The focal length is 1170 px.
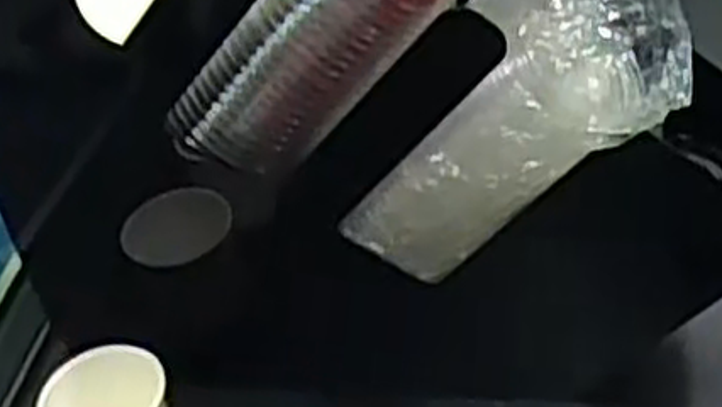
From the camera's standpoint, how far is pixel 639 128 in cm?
53.8

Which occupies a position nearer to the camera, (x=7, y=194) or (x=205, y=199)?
(x=7, y=194)

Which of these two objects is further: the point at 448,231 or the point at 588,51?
the point at 448,231

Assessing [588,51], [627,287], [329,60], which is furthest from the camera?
[627,287]

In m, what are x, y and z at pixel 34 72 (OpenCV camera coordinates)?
(-0.176, -0.072, 0.670)

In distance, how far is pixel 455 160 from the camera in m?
0.59

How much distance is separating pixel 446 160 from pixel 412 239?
0.07 m

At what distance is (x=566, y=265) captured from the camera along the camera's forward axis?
76.3cm

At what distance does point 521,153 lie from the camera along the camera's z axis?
22.56 inches

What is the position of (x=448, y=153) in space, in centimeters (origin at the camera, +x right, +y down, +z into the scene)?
(4.4, -2.5, 59.5)

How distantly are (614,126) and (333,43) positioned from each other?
0.477 ft

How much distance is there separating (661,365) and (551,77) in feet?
0.87

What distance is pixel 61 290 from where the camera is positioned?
2.567 feet

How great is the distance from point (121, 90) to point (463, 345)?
0.28 meters

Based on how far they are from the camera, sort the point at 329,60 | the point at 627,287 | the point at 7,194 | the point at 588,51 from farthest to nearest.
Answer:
the point at 627,287 > the point at 7,194 > the point at 329,60 > the point at 588,51

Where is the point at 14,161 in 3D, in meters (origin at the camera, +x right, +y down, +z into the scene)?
(-0.191, -0.024, 0.685)

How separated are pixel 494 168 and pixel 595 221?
0.579 feet

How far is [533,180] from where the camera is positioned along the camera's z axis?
0.58 metres

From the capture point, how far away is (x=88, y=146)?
2.408 ft

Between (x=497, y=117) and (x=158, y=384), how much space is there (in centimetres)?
25.9

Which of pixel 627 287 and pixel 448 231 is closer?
pixel 448 231

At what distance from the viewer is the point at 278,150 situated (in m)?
0.63

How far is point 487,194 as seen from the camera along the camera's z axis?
0.60 meters
